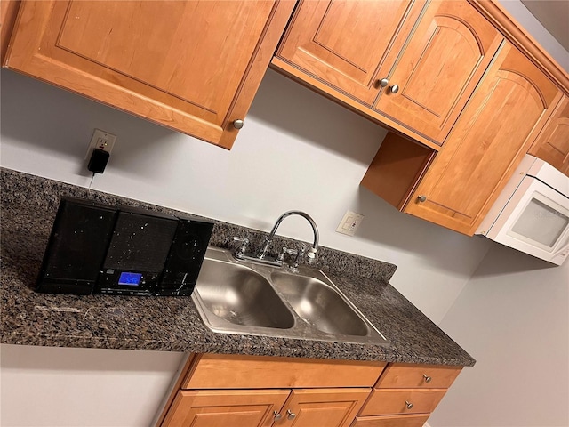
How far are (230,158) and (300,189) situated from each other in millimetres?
351

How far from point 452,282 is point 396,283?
1.56 ft

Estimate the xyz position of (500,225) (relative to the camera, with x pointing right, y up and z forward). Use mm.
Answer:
(962, -54, 1801)

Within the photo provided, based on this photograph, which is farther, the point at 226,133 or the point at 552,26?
the point at 552,26

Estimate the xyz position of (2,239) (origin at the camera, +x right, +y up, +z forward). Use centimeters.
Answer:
(-77, -7, 109)

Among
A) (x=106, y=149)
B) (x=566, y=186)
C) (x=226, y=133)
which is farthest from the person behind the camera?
(x=566, y=186)

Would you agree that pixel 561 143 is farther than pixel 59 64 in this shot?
Yes

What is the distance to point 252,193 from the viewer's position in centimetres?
166

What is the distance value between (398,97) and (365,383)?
1.00m

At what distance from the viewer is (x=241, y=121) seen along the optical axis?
1109mm

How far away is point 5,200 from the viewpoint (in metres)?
1.22

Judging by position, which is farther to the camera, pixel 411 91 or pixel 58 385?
pixel 411 91

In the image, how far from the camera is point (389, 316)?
5.54 feet

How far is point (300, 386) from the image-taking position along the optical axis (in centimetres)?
128

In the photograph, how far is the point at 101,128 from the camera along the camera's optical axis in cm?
131

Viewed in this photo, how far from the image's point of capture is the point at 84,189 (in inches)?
52.6

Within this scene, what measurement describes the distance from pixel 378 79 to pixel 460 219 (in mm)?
808

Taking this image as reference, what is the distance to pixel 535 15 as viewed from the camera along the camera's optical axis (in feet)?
6.30

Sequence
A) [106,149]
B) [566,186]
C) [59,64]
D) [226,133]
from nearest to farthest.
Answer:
[59,64] < [226,133] < [106,149] < [566,186]

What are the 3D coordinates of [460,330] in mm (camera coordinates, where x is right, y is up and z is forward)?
(1114, -742, 2561)

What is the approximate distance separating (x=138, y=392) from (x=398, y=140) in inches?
52.9

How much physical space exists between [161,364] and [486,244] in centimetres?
217

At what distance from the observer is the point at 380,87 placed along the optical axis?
131 centimetres
